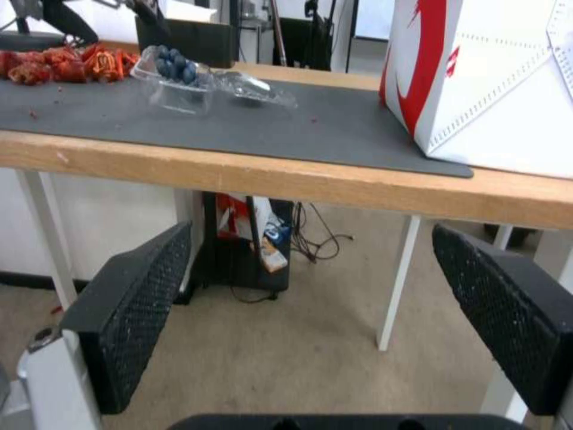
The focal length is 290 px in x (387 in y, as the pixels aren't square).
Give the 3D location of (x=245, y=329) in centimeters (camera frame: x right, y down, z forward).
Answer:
(-16.8, 34.7, 117.3)

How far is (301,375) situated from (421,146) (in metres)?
0.88

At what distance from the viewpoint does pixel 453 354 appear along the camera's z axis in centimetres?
116.7

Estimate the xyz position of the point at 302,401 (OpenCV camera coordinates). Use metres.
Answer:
(0.054, 0.473, 0.981)

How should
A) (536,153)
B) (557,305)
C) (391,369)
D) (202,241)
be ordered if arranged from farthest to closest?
(202,241) → (391,369) → (536,153) → (557,305)

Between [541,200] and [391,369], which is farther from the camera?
[391,369]

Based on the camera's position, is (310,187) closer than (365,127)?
Yes

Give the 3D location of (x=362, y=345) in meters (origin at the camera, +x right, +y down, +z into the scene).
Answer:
(0.303, 0.392, 1.161)

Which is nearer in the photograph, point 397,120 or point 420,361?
point 397,120

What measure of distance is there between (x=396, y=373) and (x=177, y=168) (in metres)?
1.07

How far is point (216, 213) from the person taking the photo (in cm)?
123.8

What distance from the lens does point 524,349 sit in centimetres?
7.5

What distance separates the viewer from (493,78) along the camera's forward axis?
11.08 inches

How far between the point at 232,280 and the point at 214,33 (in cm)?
77.5

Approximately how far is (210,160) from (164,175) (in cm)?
4.6

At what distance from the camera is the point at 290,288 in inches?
53.63

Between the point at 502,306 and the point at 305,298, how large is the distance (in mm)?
1267

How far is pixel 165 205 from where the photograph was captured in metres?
1.07

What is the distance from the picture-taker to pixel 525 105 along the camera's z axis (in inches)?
11.29

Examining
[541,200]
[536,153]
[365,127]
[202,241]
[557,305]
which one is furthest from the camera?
[202,241]

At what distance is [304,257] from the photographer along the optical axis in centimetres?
153.9

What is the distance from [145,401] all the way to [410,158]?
1003 mm

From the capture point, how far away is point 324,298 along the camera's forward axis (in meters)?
1.33
